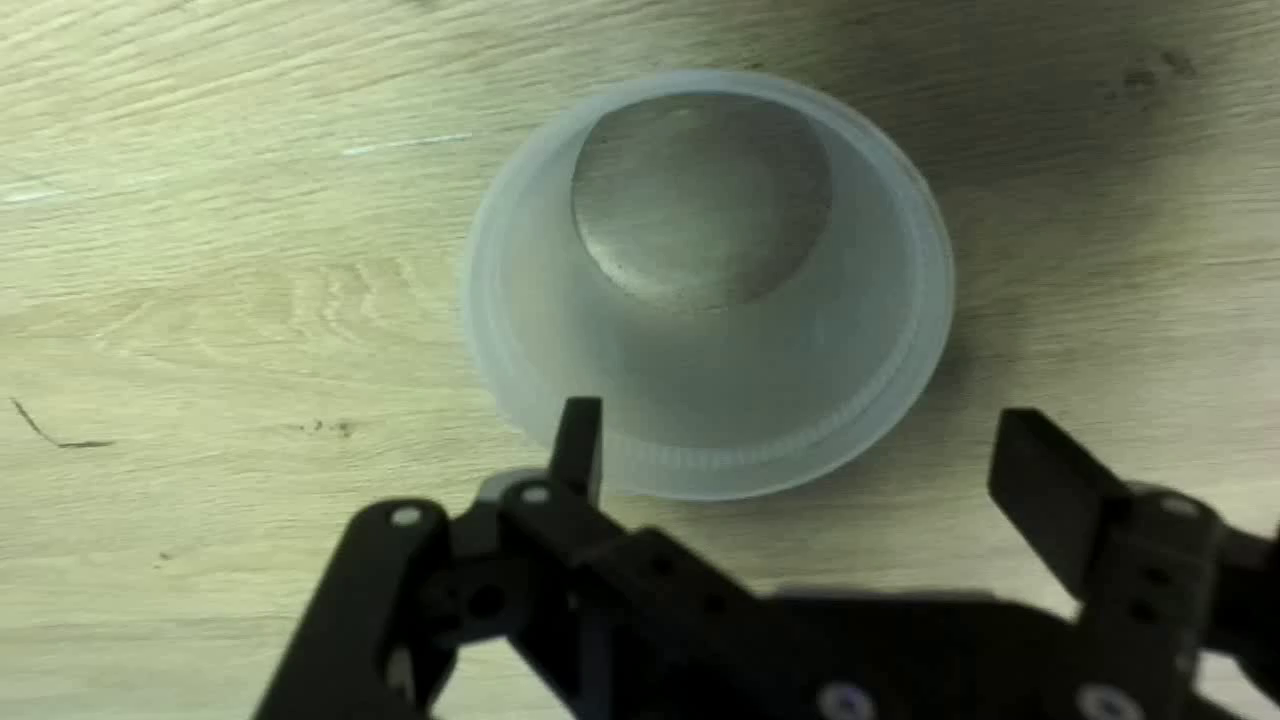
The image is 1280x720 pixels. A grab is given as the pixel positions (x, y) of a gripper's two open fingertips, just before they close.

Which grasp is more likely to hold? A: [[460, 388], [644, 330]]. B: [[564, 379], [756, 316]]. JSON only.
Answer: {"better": "A", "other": "too_narrow"}

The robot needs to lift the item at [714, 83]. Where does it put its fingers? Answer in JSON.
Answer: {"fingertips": [[809, 238], [1003, 210]]}

